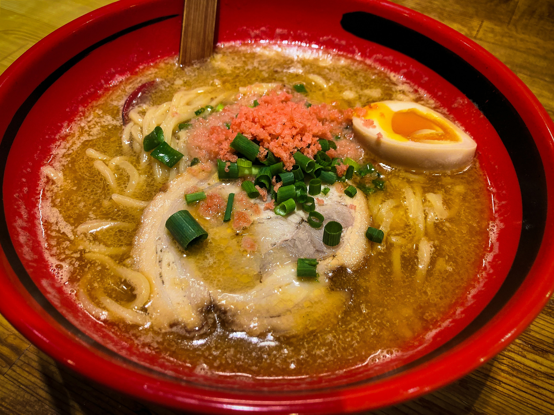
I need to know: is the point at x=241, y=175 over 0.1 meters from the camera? yes
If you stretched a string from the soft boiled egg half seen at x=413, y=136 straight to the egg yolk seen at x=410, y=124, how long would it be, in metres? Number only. 0.008
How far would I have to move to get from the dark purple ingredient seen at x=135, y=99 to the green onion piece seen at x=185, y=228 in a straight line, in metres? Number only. 0.078
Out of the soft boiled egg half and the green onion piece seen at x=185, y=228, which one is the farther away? soft boiled egg half
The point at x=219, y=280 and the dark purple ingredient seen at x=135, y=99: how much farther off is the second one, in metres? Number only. 0.047
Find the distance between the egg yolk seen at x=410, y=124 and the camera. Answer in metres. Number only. 0.186
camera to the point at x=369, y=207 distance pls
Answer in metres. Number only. 0.174
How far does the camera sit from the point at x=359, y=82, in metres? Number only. 0.216
